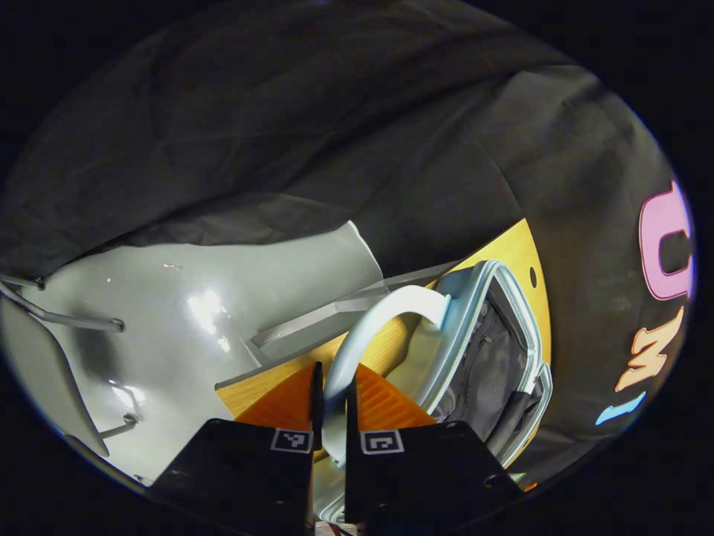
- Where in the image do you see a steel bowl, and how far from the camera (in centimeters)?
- I don't see any steel bowl in this image.
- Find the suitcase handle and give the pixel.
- (376,313)
